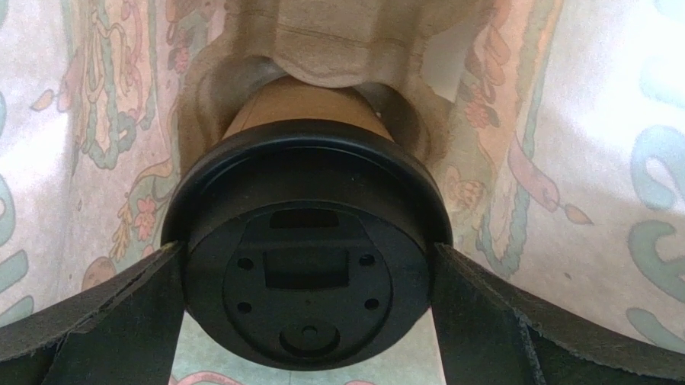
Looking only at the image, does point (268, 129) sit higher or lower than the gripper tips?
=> Higher
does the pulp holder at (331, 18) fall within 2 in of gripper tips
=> No
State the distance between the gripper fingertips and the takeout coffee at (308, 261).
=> 17 mm
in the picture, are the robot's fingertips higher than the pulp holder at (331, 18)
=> No
